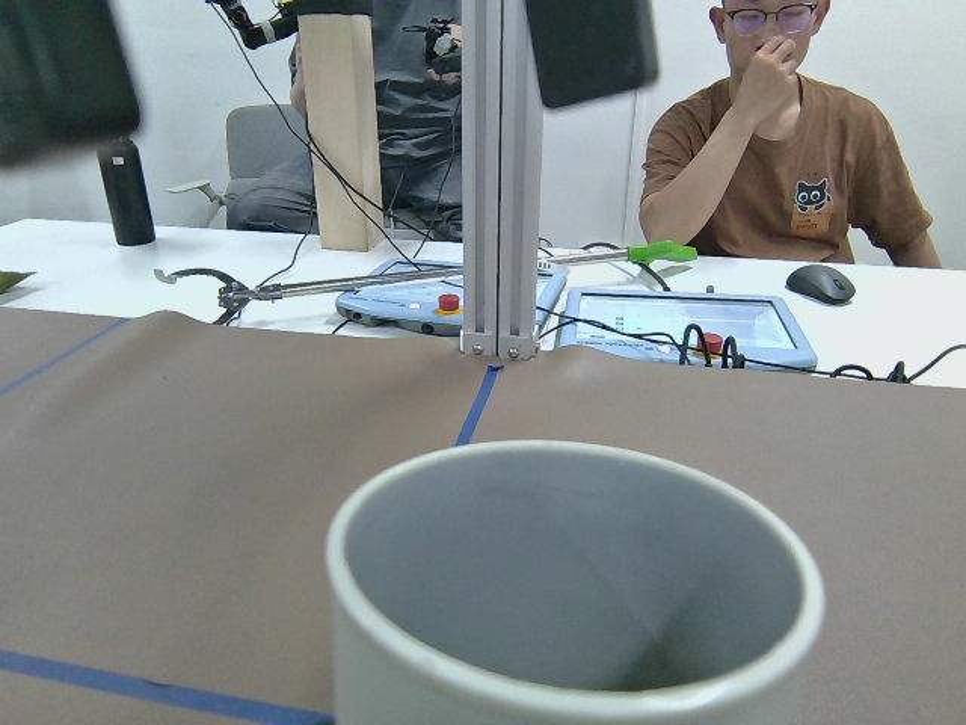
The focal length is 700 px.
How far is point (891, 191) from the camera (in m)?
1.376
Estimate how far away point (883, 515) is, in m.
0.437
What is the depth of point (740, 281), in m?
1.142
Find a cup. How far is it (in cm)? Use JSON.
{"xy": [702, 585], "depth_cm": 15.3}
